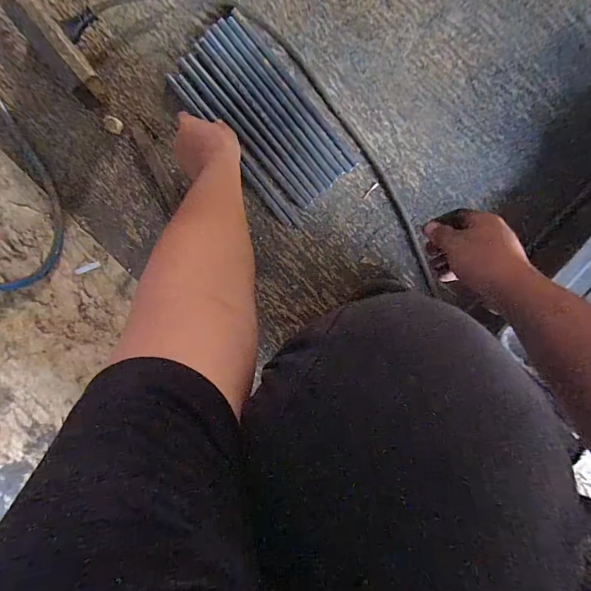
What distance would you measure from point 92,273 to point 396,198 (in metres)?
0.465

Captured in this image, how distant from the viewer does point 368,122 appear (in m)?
0.558

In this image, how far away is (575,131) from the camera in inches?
21.46

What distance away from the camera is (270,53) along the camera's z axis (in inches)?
21.46

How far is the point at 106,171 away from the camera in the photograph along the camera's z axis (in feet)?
1.845

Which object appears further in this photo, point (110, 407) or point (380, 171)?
point (380, 171)

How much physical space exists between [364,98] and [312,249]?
230 mm

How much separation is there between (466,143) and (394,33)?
18.8 cm

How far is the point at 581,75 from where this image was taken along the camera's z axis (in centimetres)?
54.5

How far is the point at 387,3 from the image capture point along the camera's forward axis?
1.787 ft

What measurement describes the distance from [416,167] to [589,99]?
253 mm

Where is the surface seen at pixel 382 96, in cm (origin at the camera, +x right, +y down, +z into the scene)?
(12.6, -28.9, 55.6)

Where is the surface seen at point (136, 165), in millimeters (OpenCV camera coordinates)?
(-233, -190, 562)

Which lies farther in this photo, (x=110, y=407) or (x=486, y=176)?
(x=486, y=176)

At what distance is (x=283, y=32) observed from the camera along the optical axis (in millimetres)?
547

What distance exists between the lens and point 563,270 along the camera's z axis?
51.5cm

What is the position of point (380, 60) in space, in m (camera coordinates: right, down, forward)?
(0.123, -0.338, 0.552)

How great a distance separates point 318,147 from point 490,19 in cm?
30.8

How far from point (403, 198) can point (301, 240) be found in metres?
0.162

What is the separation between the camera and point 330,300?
582mm

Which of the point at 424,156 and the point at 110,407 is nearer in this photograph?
the point at 110,407
